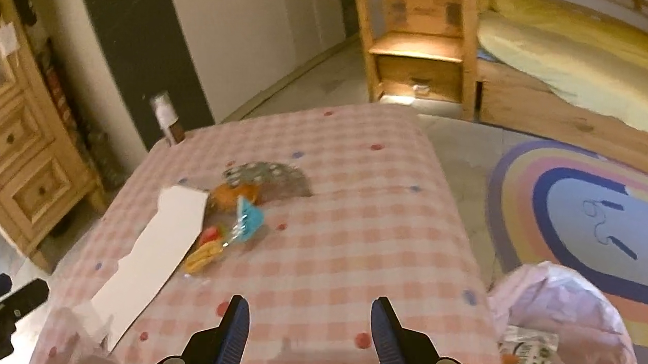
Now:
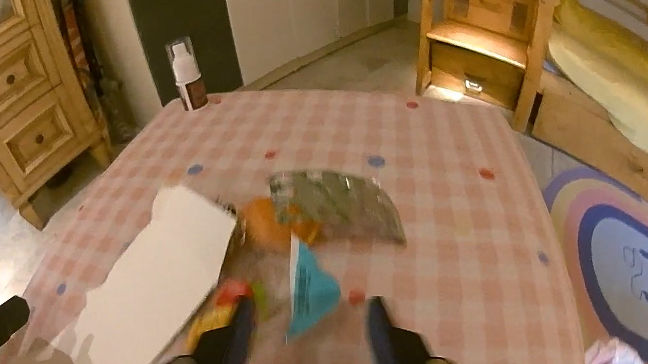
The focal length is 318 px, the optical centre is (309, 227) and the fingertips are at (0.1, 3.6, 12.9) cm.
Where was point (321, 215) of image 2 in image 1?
[255, 184]
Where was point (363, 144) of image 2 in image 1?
[290, 146]
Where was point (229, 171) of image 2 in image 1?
[205, 177]
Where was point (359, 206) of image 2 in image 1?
[282, 179]
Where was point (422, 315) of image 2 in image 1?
[320, 231]
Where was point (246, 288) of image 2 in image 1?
[217, 229]
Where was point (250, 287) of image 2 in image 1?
[218, 229]
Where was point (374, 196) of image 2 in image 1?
[291, 172]
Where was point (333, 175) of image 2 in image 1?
[263, 163]
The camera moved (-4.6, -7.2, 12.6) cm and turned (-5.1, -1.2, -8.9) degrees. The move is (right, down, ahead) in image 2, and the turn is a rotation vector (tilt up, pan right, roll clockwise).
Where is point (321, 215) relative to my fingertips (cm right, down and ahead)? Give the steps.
In image 1: (255, 184)
Lens distortion: small
Without the rotation = (255, 184) rotated by (5.1, 1.2, 8.9) degrees = (271, 148)
Parallax in y = 148 - 215 = -67 px
Pixels from centre = 148 - 227 = -79 px
Depth = (focal length * move down - pixels from centre * move ahead) / parallax = (318 * (-7.2) - (-79) * 12.6) / (-67) = (-2289.6 - (-995.4)) / (-67) = -1294.2 / (-67) = 19.3 cm
Right of the camera = (x - centre x) * depth / focal length = (321 - 309) * 19.3 / 318 = 0.7 cm
Down from the camera = (y - centre y) * depth / focal length = (215 - 227) * 19.3 / 318 = -0.7 cm
From the fingertips = (right, down, depth) - fingertips = (0.7, -0.7, 19.3) - (0.1, 3.6, 12.9) = (0.6, -4.3, 6.4) cm
Between the fingers? no
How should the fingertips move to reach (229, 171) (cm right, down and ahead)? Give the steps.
In image 1: (205, 177)
Lens distortion: too large to triangulate
Estimated depth ≈ 26.9 cm
Right of the camera ≈ -7.0 cm
Down from the camera ≈ -4.9 cm
From the fingertips = (right, down, depth) - fingertips = (-7.0, -4.9, 26.9) - (0.1, 3.6, 12.9) = (-7.1, -8.5, 14.0) cm
Between the fingers? no
